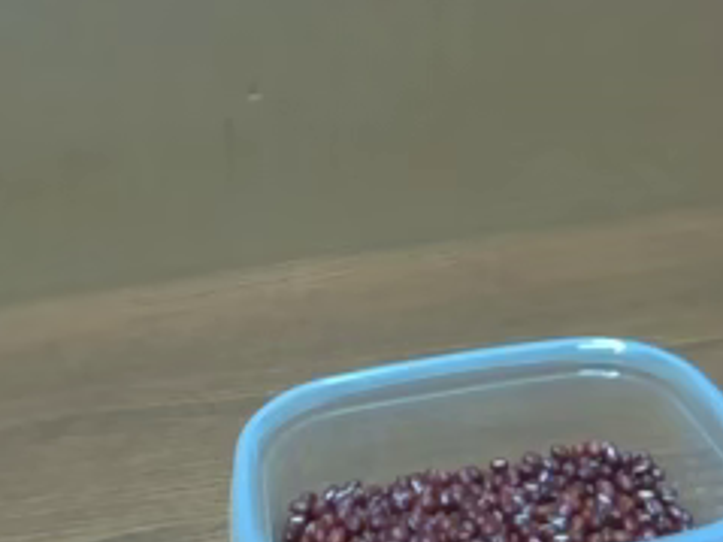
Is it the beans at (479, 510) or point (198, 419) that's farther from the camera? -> Of the pair the beans at (479, 510) and point (198, 419), the one farther out is point (198, 419).
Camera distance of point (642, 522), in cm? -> From the lens, point (642, 522) is about 32.2 cm away.
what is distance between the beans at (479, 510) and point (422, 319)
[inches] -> From the beans at (479, 510) to point (422, 319) it is 8.8 in.
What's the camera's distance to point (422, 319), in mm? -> In this image, the depth of point (422, 319) is roughly 547 mm.
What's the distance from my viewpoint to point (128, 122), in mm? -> From where the picture was taken, point (128, 122) is about 586 mm away.
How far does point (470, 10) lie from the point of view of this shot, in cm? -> Relative to the camera, point (470, 10) sits at a depth of 58.3 cm.
